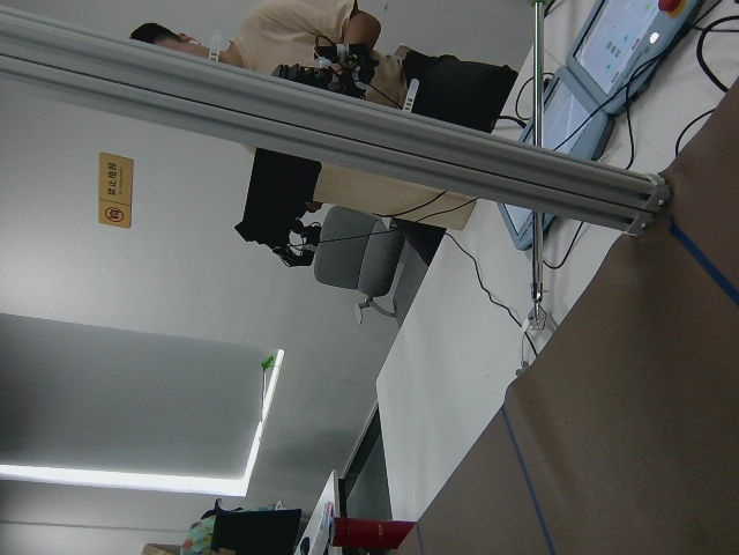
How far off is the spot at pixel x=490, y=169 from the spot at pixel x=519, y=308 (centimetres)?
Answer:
about 56.2 cm
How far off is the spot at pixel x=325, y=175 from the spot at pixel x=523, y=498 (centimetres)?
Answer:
about 80.1 cm
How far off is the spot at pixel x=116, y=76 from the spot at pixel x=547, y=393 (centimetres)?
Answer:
about 64.1 cm
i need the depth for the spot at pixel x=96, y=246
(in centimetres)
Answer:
about 277.1 cm
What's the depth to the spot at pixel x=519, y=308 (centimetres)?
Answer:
about 105.0 cm
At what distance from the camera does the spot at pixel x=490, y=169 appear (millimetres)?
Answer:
about 543 mm
